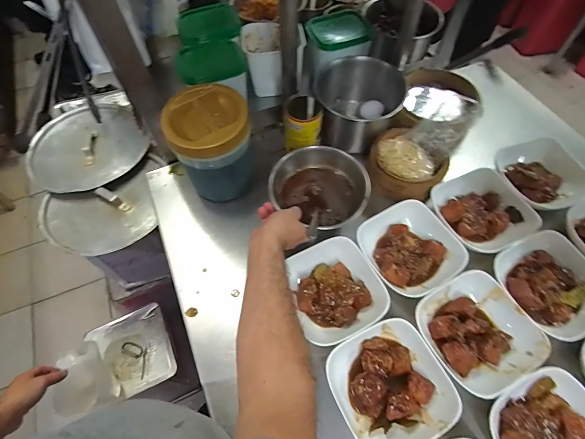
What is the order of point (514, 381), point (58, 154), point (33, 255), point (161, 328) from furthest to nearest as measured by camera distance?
point (33, 255), point (161, 328), point (58, 154), point (514, 381)

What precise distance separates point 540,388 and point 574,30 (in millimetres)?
2539

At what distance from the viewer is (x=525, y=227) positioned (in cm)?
56.4

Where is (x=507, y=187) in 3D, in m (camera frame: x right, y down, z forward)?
(0.386, -0.058, 0.592)

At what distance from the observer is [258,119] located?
2.375ft

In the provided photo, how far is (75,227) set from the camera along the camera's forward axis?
82.1cm

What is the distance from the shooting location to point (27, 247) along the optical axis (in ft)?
5.373

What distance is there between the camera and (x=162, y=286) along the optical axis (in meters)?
1.107

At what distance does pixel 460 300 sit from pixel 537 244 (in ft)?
0.551

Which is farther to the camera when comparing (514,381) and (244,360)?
(514,381)

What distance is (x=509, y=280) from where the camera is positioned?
53.0cm

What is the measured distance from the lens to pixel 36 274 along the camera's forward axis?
1566 mm

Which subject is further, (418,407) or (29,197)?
(29,197)

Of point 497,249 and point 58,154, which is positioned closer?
point 497,249

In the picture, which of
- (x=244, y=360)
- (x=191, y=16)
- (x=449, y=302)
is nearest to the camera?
(x=244, y=360)

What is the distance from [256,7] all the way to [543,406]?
3.290 ft

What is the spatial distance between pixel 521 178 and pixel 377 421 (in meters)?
0.491

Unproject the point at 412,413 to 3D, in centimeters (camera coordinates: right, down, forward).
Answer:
(16.3, 26.3, 44.6)

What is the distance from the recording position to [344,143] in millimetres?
683

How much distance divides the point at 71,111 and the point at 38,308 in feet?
3.241

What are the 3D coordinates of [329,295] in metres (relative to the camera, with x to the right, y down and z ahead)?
(0.057, 0.116, 0.507)

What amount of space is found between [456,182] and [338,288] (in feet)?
1.007

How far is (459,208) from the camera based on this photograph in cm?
57.7
